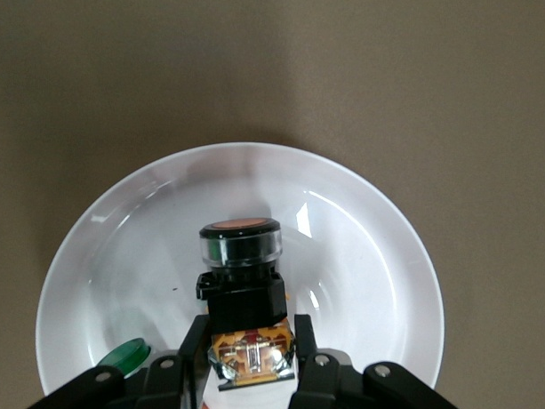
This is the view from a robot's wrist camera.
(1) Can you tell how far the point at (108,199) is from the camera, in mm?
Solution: 147 mm
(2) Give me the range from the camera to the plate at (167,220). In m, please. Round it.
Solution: 0.16 m
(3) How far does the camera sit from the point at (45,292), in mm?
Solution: 146 mm
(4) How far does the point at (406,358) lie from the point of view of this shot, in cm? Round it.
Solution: 17 cm
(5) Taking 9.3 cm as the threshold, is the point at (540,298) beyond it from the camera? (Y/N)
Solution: Y
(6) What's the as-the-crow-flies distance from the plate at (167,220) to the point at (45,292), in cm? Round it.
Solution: 6 cm
